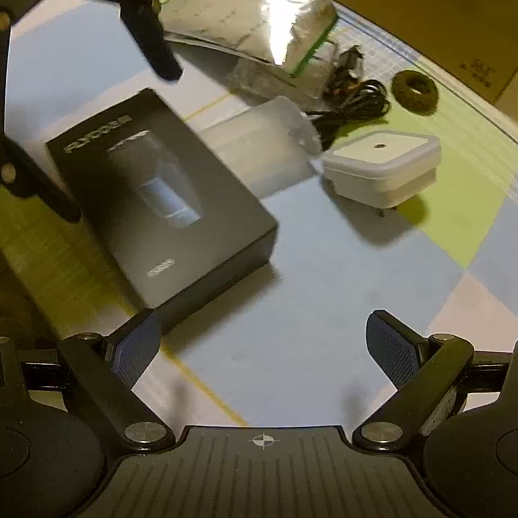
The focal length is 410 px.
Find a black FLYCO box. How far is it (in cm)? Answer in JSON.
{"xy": [184, 229], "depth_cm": 19.5}
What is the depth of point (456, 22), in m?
0.318
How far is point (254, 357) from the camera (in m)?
0.213
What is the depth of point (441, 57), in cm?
35.9
